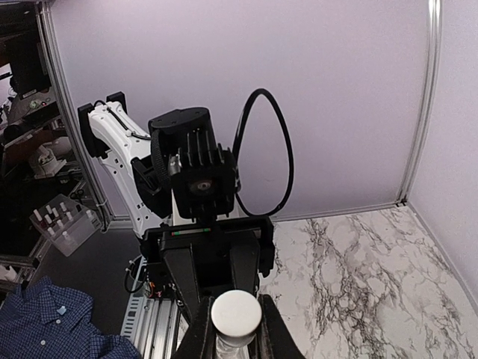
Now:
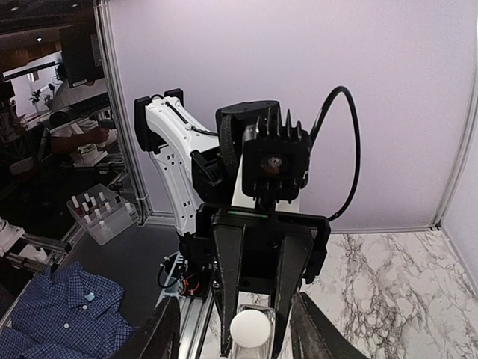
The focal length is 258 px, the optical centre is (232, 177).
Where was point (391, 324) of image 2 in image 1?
[364, 305]
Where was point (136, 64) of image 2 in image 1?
[81, 69]
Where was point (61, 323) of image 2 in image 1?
[38, 340]
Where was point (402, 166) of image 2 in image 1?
[360, 146]
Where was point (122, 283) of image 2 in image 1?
[91, 292]
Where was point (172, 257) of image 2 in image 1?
[136, 261]
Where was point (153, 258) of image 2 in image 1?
[119, 262]
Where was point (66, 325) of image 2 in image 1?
[43, 342]
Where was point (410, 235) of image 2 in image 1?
[375, 213]
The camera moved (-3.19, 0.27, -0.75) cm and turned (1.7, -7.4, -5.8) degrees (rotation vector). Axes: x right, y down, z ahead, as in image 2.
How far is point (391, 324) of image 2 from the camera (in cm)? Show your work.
Match in image 1: (364, 305)
Lens distortion: too large to triangulate
Depth ≈ 43.2 cm
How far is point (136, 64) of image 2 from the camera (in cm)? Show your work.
Match in image 1: (81, 69)
Lens distortion: too large to triangulate
Depth ≈ 61.6 cm
